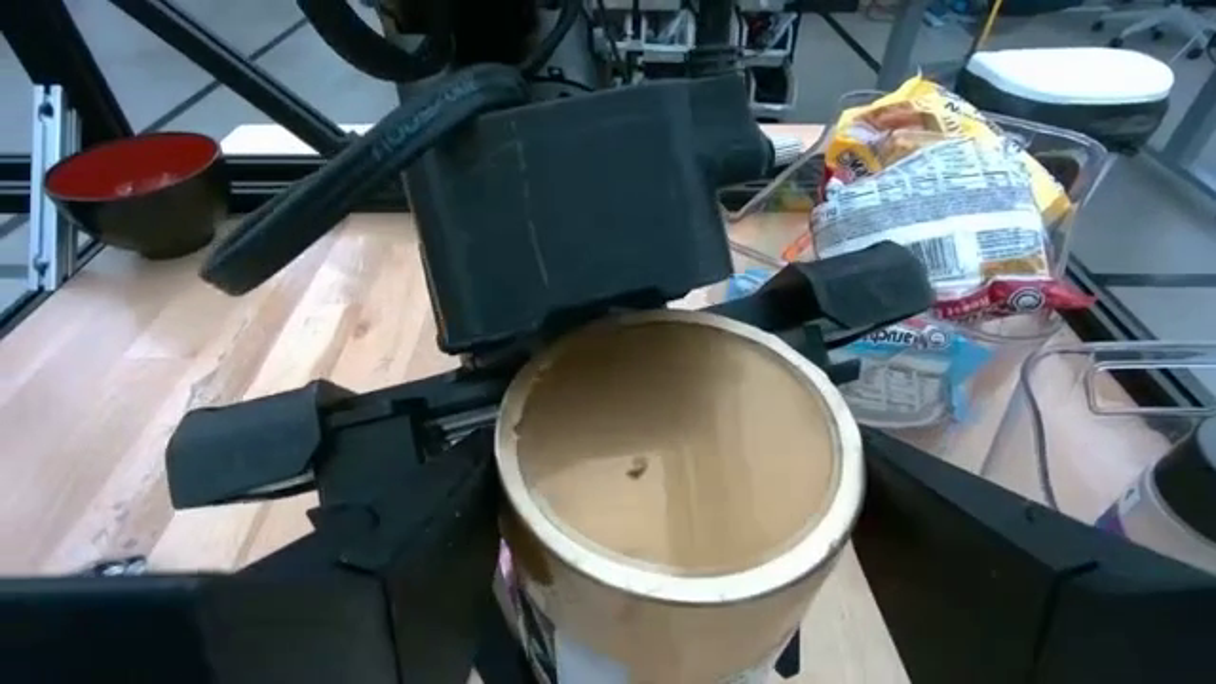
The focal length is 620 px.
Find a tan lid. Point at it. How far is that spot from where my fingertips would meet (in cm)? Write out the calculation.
Where the fingertips would meet: pixel (673, 452), depth ≈ 10.9 cm
Tan lid: pixel (681, 466), depth ≈ 10.3 cm
Forward = object depth − fingertip depth = 10.3 − 10.9 = -0.6 cm
Right of the fingertips ≈ 0.1 cm
Down from the fingertips ≈ 0.1 cm
Straight-line distance = √(forward² + right² + down²) = √((-0.6)² + 0.1² + 0.1²) = 0.6 cm
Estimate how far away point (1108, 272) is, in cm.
195.9
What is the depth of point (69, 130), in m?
0.459
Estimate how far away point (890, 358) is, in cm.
28.7
